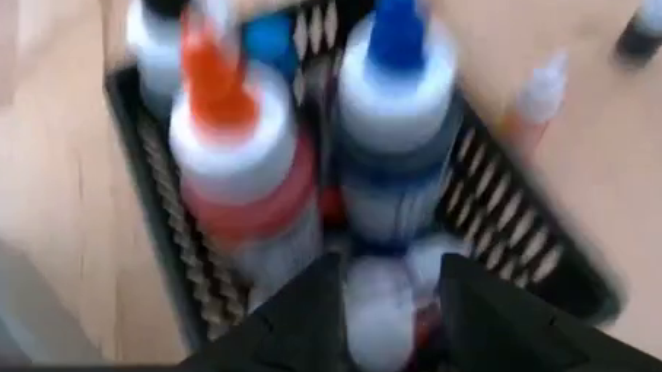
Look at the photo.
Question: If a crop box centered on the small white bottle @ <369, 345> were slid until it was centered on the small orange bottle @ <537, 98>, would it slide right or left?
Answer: right

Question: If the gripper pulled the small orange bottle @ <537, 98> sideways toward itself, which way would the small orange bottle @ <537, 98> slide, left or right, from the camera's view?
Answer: left

